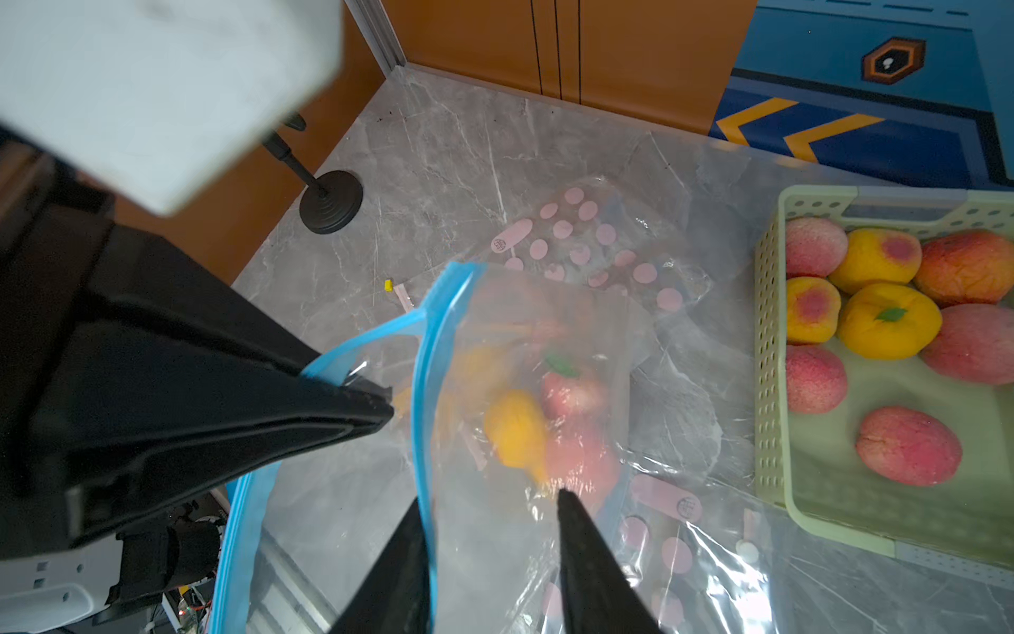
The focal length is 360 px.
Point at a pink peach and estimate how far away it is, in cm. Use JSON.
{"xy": [815, 368], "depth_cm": 31.3}
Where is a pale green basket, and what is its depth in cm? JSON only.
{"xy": [899, 522], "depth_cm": 31.3}
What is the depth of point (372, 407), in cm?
11.4
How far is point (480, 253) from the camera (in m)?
0.515
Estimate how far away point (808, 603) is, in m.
0.312
